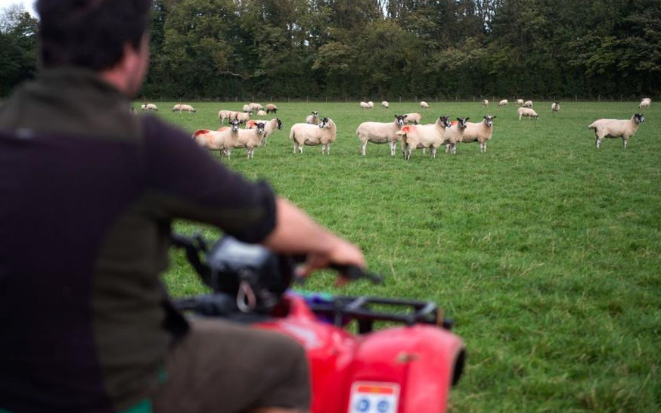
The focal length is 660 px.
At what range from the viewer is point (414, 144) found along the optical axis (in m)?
19.5

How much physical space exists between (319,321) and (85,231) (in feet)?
4.11

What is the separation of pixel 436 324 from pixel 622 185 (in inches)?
466

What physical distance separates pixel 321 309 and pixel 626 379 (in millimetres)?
2936

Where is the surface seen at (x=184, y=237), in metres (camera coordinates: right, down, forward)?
(-0.57, 0.12, 2.57)

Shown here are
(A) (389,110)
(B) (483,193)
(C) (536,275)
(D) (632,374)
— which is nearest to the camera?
(D) (632,374)

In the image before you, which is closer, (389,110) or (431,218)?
(431,218)

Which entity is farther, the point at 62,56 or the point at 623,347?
the point at 623,347

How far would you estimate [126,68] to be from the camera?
1864mm

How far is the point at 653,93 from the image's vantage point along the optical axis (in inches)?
2690

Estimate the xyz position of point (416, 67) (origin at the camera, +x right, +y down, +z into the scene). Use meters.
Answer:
(10.00, -16.17, 76.26)

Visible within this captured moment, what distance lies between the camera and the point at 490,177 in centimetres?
1471

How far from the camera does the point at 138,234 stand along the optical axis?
1771mm

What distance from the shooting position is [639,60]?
6905cm

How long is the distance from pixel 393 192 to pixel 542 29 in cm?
7036

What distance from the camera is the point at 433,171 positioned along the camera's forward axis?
52.8 feet

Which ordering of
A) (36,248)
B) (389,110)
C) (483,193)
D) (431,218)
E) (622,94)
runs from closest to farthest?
(36,248) → (431,218) → (483,193) → (389,110) → (622,94)

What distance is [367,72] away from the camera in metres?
77.4

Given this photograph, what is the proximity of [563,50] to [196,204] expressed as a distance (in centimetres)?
7843

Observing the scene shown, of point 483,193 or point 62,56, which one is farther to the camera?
point 483,193

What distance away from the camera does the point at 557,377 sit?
457 cm

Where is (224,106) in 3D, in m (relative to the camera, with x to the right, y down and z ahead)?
(-10.36, -9.78, 63.76)

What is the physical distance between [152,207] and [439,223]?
8.21 meters
